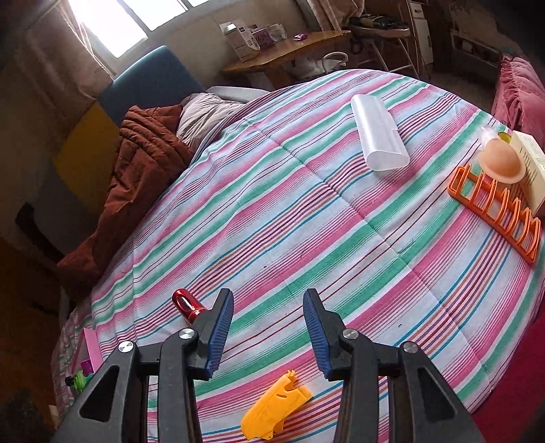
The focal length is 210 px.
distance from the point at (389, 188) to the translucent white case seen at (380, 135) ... 0.066 metres
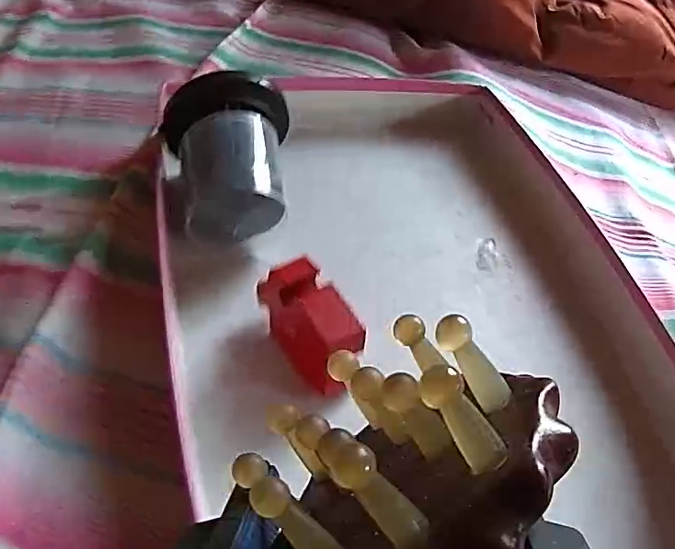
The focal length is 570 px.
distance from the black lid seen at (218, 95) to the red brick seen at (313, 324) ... 0.110 metres
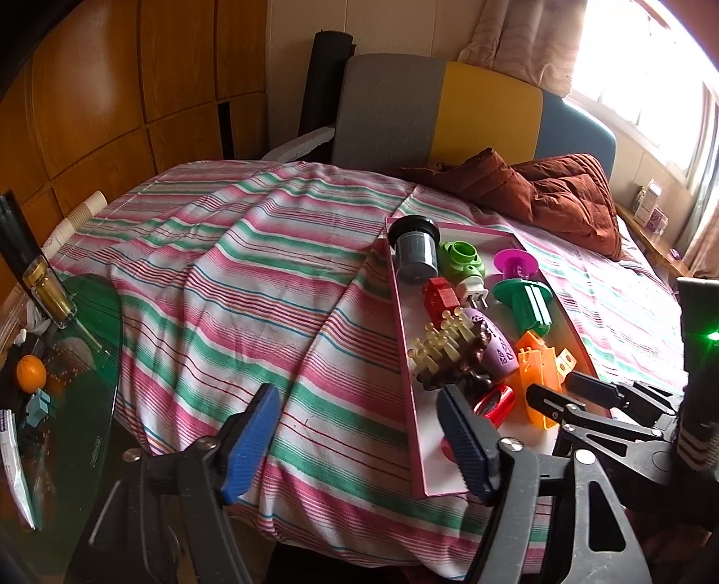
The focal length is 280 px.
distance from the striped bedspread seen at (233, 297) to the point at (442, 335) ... 0.210 metres
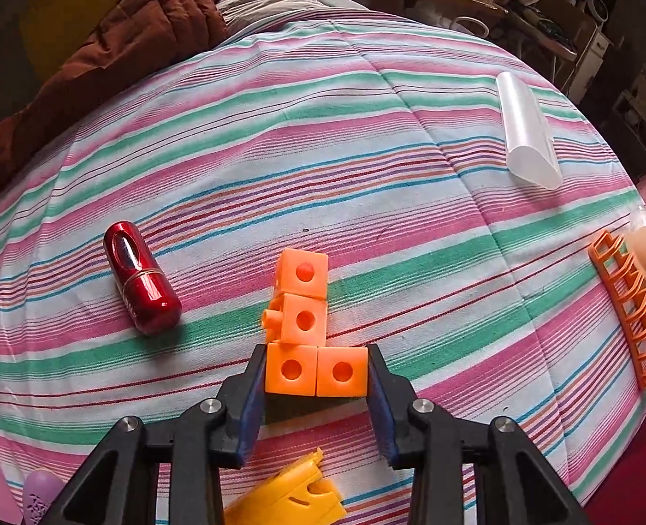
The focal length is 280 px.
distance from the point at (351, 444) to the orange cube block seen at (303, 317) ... 0.061 metres
